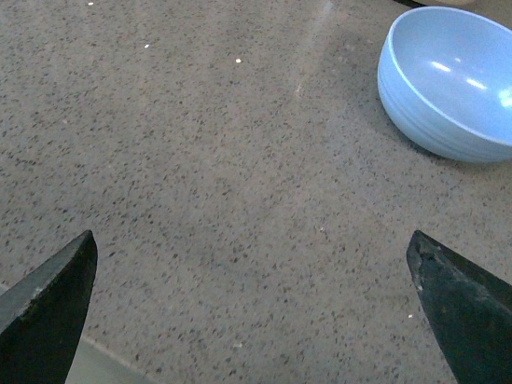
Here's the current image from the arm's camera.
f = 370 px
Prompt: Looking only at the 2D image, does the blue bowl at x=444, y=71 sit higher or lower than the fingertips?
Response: Higher

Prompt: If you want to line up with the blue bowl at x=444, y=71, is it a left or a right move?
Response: Right

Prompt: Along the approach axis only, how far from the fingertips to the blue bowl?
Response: 9.4 inches

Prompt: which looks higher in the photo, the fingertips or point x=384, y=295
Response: The fingertips

